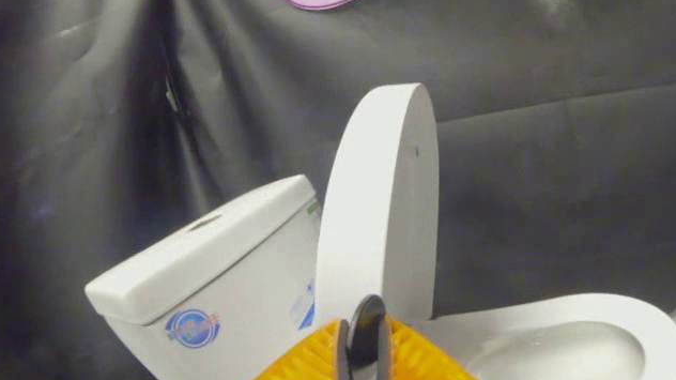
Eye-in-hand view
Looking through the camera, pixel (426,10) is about 0.59 m away.
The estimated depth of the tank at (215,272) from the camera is 0.29 m.
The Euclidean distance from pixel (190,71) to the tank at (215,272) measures 0.63 m.
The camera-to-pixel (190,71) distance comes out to 0.71 m.
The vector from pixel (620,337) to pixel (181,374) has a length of 0.53 m.
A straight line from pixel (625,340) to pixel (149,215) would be 0.82 m long.
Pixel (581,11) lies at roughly 0.46 m from the camera.
